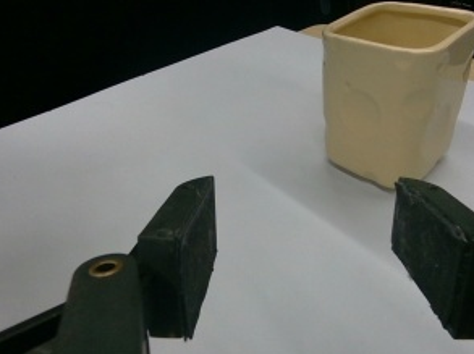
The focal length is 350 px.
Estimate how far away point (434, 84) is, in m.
0.203
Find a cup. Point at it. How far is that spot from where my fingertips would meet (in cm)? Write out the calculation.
Where the fingertips would meet: at (303, 201), depth ≈ 11.2 cm
Cup: at (389, 101), depth ≈ 21.4 cm
Ahead = object depth − fingertip depth = 21.4 − 11.2 = 10.2 cm
Right of the fingertips ≈ 6.0 cm
Down from the fingertips ≈ -5.5 cm
Distance = √(ahead² + right² + down²) = √(10.2² + 6.0² + (-5.5)²) = 13.0 cm
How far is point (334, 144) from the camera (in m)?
0.271
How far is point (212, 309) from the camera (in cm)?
20.4
